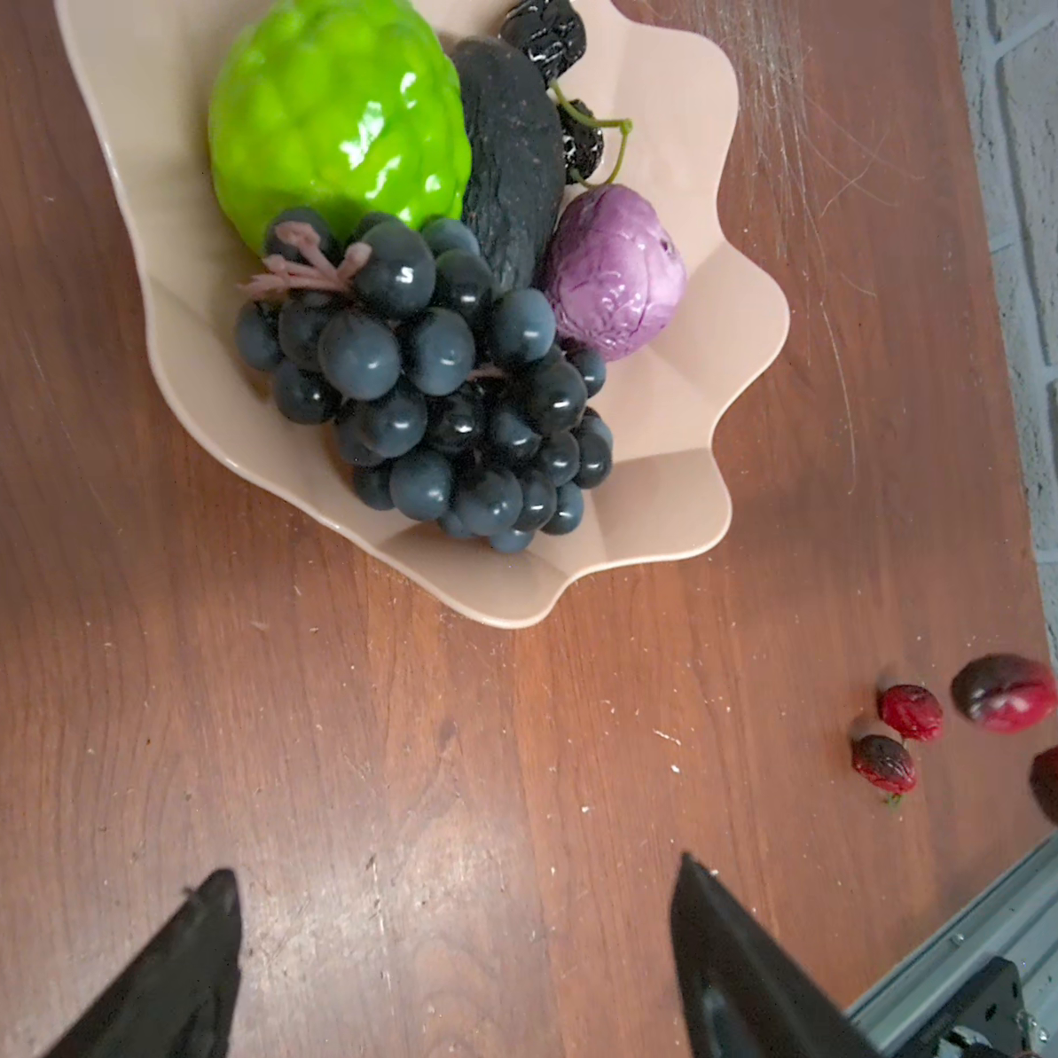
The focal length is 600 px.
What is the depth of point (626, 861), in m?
0.275
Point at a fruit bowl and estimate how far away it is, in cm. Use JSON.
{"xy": [146, 50], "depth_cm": 15.5}
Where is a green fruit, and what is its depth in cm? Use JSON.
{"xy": [335, 108], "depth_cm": 14.9}
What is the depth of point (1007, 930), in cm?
42.3
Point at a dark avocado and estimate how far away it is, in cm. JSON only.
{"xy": [513, 197], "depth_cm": 20.3}
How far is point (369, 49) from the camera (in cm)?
15.0
